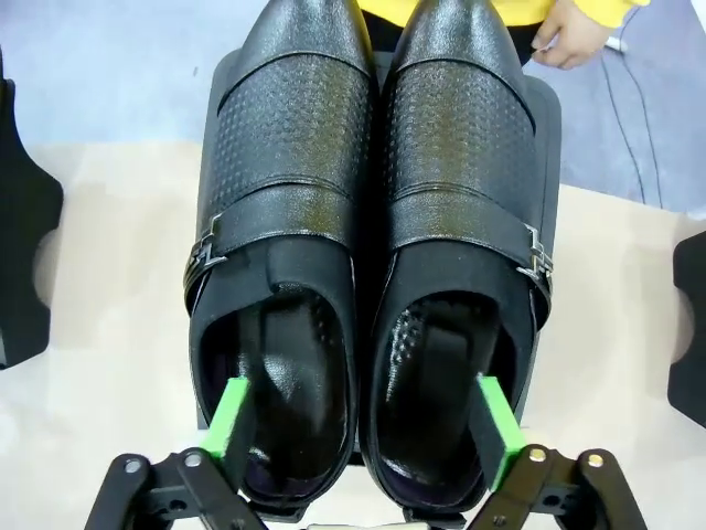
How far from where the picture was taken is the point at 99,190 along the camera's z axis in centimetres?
32.1

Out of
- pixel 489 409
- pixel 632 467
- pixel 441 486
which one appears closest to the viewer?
pixel 489 409

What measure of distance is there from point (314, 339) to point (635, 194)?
4.653 feet

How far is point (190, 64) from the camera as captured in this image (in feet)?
3.951

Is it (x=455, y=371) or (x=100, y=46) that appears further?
(x=100, y=46)

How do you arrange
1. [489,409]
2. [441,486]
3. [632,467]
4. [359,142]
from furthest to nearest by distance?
[632,467]
[359,142]
[441,486]
[489,409]

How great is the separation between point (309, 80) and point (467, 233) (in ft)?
0.290

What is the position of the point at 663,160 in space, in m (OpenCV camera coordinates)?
(1.144, -0.414, 1.119)

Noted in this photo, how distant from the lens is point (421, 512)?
128 mm

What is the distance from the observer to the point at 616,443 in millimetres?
287

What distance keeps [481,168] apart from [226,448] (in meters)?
0.128

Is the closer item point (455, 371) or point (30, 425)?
point (455, 371)

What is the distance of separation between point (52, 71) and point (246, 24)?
0.986 meters

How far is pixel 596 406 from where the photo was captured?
29.2 cm

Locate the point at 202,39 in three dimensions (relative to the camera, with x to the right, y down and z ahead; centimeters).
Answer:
(-55.4, -85.3, 121.5)

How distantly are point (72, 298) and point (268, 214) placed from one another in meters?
0.306

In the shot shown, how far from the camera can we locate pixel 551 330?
0.300 m

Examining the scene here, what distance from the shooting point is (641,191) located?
1.109 metres

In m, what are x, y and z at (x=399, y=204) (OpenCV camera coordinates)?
(0.016, -0.023, 0.134)

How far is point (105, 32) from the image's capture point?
1.273 metres

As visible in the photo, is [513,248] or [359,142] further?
[359,142]

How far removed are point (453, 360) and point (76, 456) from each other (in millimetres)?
377

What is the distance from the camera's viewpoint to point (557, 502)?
0.083 meters
